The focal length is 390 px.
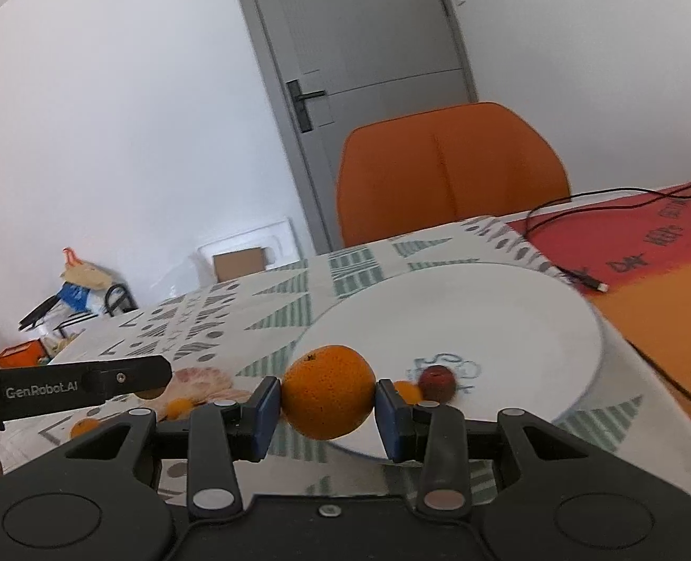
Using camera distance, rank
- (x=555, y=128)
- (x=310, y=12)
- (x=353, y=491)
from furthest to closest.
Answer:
(x=310, y=12)
(x=555, y=128)
(x=353, y=491)

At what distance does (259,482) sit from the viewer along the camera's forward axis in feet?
0.70

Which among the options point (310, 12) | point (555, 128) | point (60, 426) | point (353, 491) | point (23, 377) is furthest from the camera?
point (310, 12)

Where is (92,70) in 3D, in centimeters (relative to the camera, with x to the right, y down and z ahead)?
(-119.8, -102.2, 140.1)

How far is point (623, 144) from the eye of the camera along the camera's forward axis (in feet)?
2.42

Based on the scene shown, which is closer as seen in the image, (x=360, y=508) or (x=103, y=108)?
(x=360, y=508)

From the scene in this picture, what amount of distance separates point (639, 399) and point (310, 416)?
194mm

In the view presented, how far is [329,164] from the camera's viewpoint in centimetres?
165.3

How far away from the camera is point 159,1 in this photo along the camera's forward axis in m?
1.31

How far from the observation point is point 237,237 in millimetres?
1744

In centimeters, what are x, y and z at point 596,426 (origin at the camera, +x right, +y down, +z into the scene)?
(14.3, 8.1, 17.9)

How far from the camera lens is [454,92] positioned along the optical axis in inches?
61.04

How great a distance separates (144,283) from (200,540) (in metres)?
2.04

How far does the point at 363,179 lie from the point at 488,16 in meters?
1.01

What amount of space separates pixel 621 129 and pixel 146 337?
105.1cm

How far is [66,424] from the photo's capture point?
0.30 meters

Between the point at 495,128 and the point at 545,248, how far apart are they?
0.43 m

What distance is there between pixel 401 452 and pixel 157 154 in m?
1.85

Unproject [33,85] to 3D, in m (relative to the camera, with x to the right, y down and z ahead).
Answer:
(-1.601, -1.040, 1.369)

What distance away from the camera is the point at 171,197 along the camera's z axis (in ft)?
5.50

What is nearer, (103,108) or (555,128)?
(555,128)

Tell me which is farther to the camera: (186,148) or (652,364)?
(186,148)

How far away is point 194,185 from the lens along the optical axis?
1.66 meters
